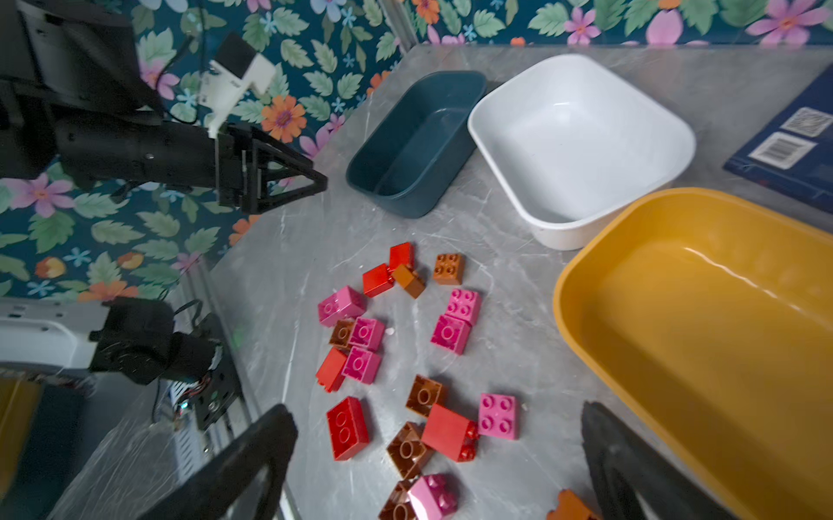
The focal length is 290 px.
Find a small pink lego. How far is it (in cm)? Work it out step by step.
Location: (499, 414)
Endpoints: (478, 415), (515, 417)
Apparent span = sqrt((515 - 478)**2 + (417 - 415)**2) = 37 px
True span ~ 3.2 cm
Depth = focal length * true span / apparent span = 290 * 3.2 / 37 = 25.1 cm
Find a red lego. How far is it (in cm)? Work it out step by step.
Location: (345, 417)
Endpoints: (329, 431), (366, 425)
Apparent span = sqrt((366 - 329)**2 + (431 - 425)**2) = 37 px
True span ~ 4.1 cm
Depth = focal length * true span / apparent span = 290 * 4.1 / 37 = 32.1 cm
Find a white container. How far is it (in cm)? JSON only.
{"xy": [579, 143], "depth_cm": 38.4}
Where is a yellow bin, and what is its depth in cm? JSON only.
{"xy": [695, 295], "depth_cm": 25.3}
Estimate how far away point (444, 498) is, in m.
0.241
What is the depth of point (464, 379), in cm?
30.5
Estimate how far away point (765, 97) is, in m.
0.314
